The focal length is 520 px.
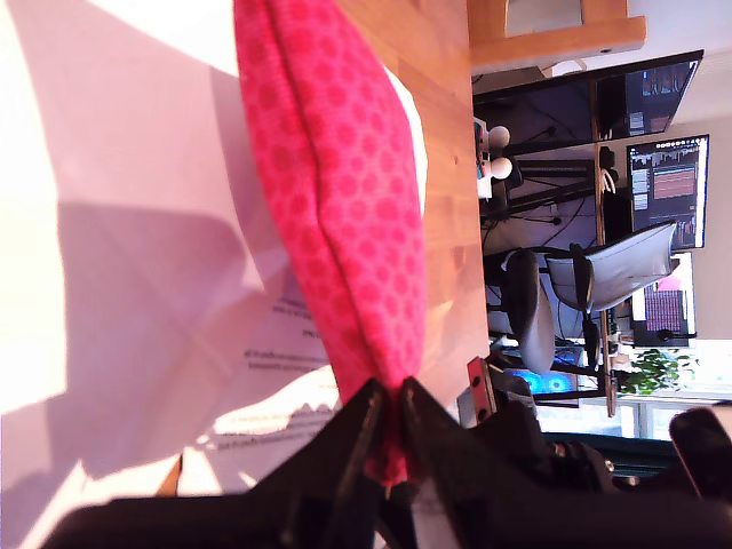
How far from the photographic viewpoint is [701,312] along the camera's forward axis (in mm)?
3057

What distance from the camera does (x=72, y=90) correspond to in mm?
148

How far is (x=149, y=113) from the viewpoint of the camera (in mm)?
172

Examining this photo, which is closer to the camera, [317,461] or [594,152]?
[317,461]

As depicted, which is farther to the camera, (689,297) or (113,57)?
(689,297)

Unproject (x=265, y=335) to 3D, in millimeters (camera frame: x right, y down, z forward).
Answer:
(-46, 23, 220)

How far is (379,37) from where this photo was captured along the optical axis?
0.342m

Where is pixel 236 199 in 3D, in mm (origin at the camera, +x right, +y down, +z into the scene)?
(-55, -33, 208)

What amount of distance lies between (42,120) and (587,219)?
313.9cm

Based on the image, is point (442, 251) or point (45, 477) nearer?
point (45, 477)

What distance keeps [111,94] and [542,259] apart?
2.649 metres

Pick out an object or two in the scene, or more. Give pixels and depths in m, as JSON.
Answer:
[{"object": "zip bag", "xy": [343, 219], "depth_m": 0.123}]

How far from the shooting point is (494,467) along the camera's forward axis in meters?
0.087

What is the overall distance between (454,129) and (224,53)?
0.318 m

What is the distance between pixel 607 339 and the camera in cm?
321.0

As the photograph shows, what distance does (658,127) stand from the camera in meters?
2.514

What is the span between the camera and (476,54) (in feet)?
2.066

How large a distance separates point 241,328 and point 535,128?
2761 millimetres
